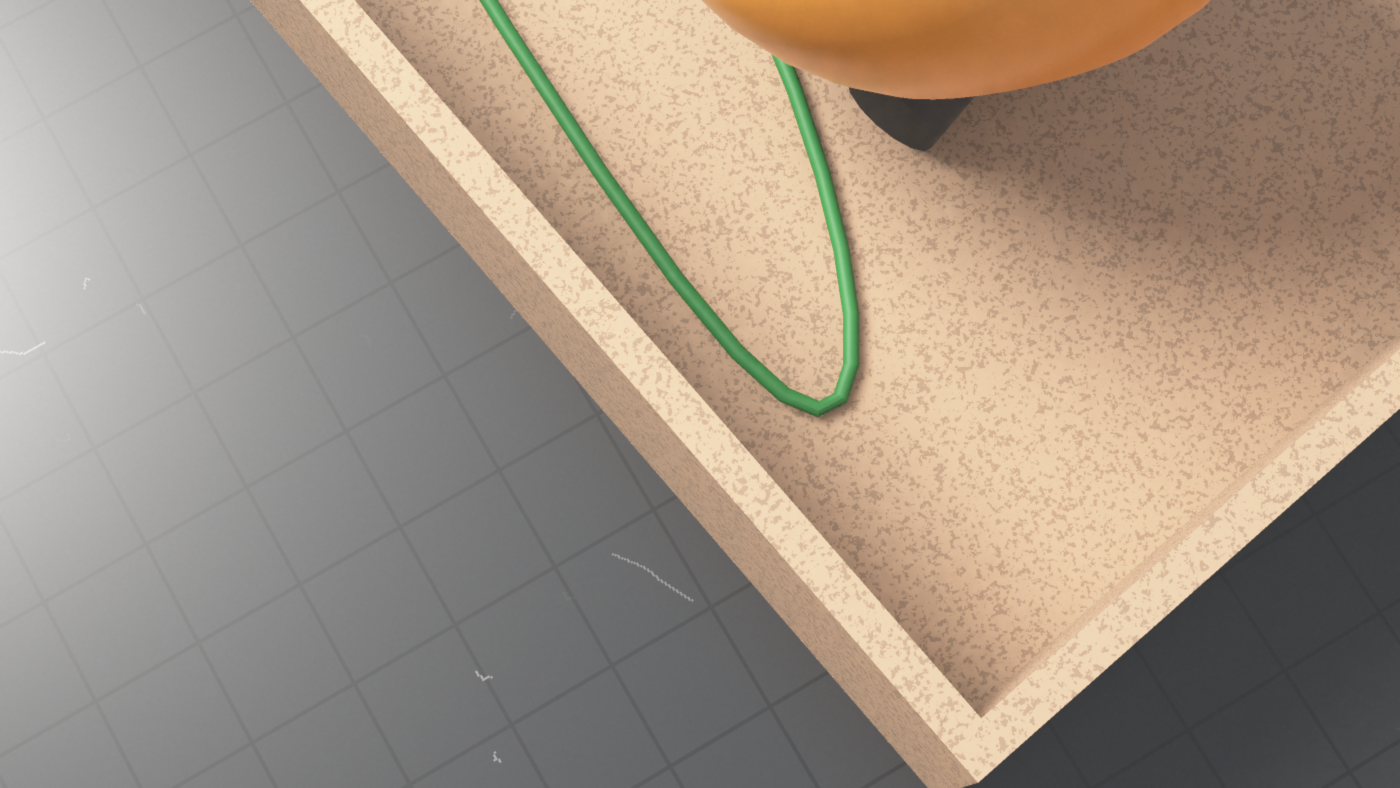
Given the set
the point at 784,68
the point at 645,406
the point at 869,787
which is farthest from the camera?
the point at 784,68

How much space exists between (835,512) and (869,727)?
4.9 cm

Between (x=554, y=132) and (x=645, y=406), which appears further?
(x=554, y=132)

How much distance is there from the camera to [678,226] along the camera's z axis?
49.0cm

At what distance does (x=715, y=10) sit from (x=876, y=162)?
0.088 metres

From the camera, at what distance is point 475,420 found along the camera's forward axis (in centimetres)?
48.2

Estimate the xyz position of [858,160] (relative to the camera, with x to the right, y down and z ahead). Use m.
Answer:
(0.037, -0.055, 0.493)

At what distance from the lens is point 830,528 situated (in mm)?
474

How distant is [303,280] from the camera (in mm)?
490

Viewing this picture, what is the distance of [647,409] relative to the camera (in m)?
0.415

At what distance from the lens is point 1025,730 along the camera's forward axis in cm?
39.3

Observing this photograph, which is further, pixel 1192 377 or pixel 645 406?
pixel 1192 377

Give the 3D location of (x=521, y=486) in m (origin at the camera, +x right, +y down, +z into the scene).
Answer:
(-0.041, 0.021, 0.479)

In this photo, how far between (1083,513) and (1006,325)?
47 millimetres

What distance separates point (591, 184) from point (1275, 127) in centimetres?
16.2

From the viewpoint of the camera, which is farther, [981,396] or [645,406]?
[981,396]

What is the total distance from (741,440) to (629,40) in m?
0.101

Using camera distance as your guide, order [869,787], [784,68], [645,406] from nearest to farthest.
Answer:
[645,406] < [869,787] < [784,68]

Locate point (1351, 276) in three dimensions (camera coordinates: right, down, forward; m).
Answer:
(0.152, -0.027, 0.487)

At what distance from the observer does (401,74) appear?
42.1 centimetres

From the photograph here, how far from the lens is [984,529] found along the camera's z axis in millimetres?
474

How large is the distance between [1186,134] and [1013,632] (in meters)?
0.126

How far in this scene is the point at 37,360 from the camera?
48.6 centimetres
